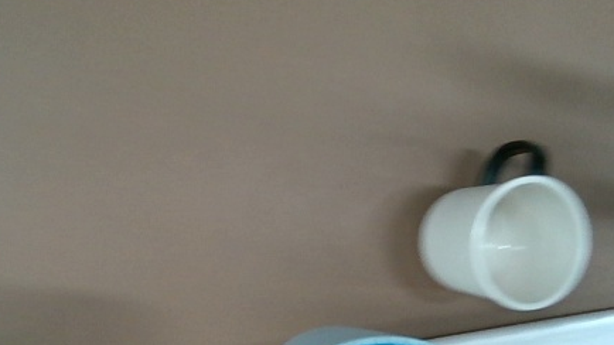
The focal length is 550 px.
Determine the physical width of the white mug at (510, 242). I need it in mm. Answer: 113 millimetres
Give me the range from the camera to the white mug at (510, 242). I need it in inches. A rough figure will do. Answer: 18 inches
